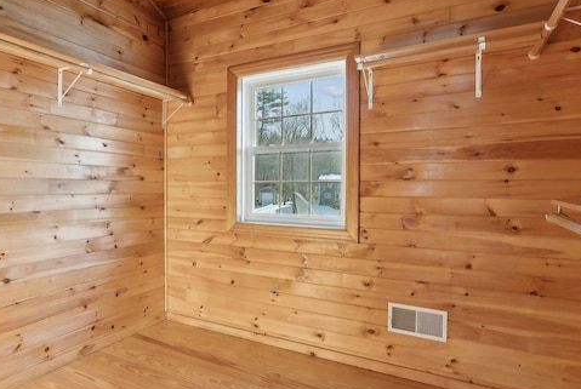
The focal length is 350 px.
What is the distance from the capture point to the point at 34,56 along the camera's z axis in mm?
1781

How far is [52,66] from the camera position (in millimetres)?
2078

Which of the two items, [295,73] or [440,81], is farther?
[295,73]

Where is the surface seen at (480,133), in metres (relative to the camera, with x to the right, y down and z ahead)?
(1.07, -0.35, 2.11)

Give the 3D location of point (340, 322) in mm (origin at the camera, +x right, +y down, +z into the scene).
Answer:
(326, 869, 2450)

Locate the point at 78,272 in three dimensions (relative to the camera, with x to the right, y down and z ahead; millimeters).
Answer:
(-1459, 532, 2307)

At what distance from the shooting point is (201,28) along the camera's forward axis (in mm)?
2874

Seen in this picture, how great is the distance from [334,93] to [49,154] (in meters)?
1.96

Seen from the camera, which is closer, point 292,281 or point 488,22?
point 488,22

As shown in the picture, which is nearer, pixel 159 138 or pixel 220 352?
pixel 220 352

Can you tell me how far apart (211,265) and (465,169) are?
1.96 meters

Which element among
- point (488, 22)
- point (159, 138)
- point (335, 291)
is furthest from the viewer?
point (159, 138)

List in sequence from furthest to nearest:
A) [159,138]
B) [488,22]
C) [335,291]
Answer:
[159,138], [335,291], [488,22]

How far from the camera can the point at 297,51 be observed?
254 cm

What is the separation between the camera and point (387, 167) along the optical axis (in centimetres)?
231

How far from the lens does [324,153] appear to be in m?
2.61

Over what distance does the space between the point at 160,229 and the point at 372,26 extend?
228 centimetres

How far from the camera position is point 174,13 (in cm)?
297

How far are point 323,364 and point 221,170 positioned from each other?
159cm

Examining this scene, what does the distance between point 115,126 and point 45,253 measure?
40.3 inches

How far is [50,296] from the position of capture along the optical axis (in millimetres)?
2138

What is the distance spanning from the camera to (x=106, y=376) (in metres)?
2.12

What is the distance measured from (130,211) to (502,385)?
8.81 ft
